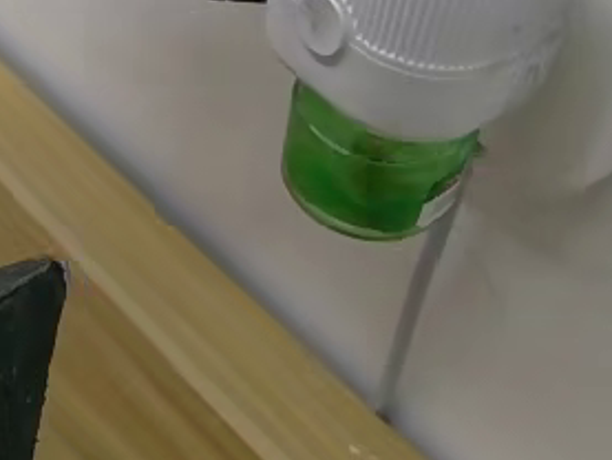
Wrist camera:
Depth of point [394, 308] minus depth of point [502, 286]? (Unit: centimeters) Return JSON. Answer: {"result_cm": 4.9}
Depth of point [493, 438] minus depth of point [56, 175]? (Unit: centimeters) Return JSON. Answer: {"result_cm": -13.3}
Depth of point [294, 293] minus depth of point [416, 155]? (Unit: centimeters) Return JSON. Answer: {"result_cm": 21.6}
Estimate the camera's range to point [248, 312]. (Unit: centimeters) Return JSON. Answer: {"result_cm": 42.8}
